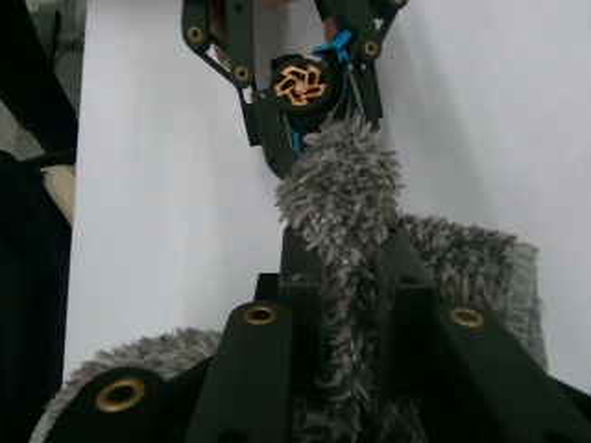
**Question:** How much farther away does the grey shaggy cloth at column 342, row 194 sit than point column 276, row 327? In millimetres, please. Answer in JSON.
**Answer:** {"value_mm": 25}

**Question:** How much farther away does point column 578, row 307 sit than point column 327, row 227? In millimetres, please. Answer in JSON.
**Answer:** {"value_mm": 82}

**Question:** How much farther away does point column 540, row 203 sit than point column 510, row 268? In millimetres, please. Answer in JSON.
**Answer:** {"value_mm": 90}

